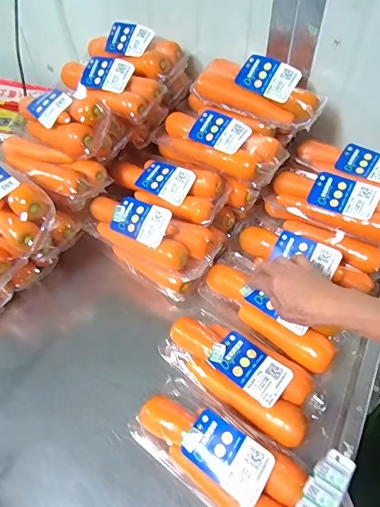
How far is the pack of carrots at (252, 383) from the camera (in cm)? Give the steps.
Edges: (178, 319), (316, 418)
Actual span ≈ 22.9 cm
Span in the image = sqrt((316 - 178)^2 + (418 - 319)^2) = 170 px
Focal length ≈ 390 px
Distance = focal length * actual span / span in the image = 390 * 22.9 / 170 = 52.5 cm
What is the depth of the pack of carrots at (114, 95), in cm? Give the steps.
Edges: (69, 62), (165, 113)
Actual span ≈ 19.6 cm
Span in the image = sqrt((165 - 69)^2 + (113 - 62)^2) = 109 px
Distance = focal length * actual span / span in the image = 390 * 19.6 / 109 = 70.1 cm
